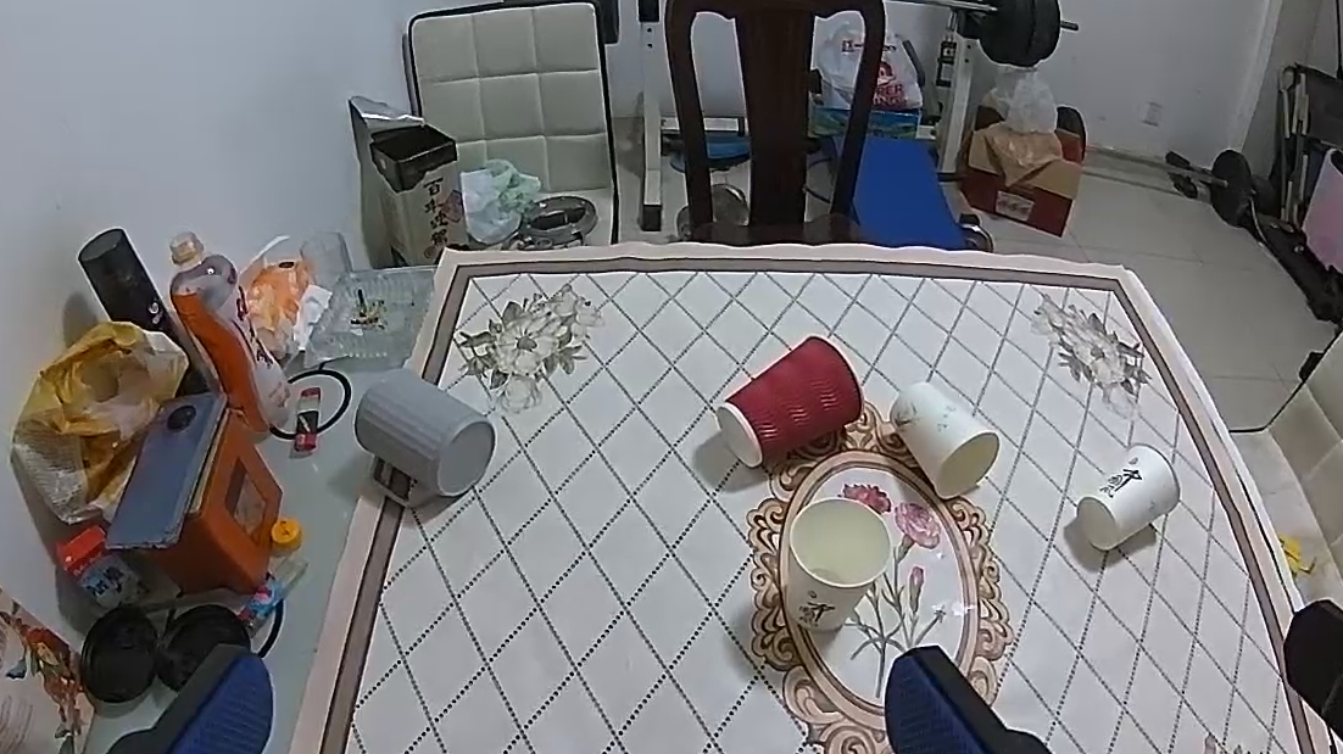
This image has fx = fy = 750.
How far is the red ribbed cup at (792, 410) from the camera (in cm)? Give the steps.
True size ≈ 8.1 cm
Edges: (763, 369), (817, 445)
Size in pixels = sqrt((817 - 763)^2 + (445 - 369)^2) = 93 px
Distance = focal length * true size / size in pixels = 750 * 8.1 / 93 = 65.3 cm
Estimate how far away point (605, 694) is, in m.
0.520
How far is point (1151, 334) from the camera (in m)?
0.701
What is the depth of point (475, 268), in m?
0.880
